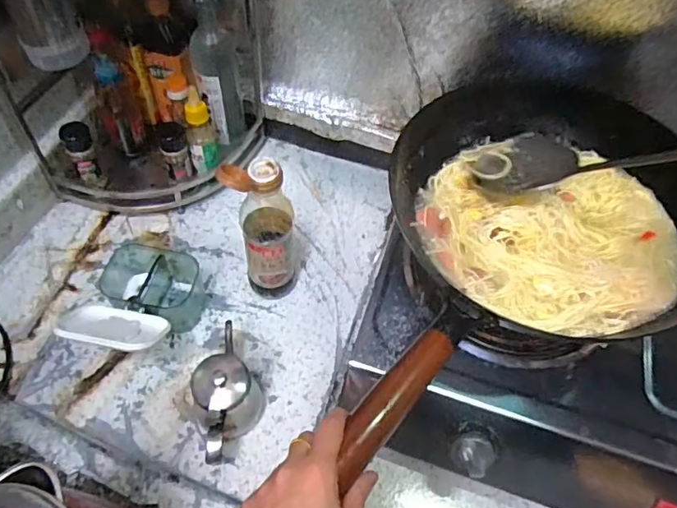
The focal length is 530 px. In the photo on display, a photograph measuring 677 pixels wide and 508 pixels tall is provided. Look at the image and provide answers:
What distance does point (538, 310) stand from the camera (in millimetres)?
504

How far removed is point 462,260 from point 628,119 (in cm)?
25.1

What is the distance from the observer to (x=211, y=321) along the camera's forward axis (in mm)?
700

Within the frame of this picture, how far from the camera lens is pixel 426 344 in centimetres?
41.1

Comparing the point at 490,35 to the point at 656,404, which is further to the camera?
the point at 490,35

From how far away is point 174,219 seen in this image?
0.783 meters

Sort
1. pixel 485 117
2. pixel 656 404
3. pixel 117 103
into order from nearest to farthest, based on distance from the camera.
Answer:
pixel 656 404, pixel 485 117, pixel 117 103

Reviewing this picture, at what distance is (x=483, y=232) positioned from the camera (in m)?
0.556

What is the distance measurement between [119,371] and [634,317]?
1.883 ft

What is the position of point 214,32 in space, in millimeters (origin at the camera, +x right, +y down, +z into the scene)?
(-165, -292, 688)

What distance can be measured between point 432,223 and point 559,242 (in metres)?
0.131

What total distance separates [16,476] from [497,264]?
17.96 inches

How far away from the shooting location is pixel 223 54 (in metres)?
0.718

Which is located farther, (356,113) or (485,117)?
(356,113)

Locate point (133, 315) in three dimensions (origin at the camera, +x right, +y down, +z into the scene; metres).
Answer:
(-0.241, 0.072, 0.609)

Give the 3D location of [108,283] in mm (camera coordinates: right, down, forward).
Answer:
(-303, 38, 679)

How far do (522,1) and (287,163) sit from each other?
41.2 cm

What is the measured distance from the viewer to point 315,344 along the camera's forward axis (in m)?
0.690

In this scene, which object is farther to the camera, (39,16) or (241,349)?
(241,349)

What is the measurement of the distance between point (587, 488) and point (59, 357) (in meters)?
0.679

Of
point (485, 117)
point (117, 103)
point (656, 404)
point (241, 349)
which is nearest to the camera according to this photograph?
point (656, 404)

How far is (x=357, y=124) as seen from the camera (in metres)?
0.803

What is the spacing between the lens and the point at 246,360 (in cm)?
67.1
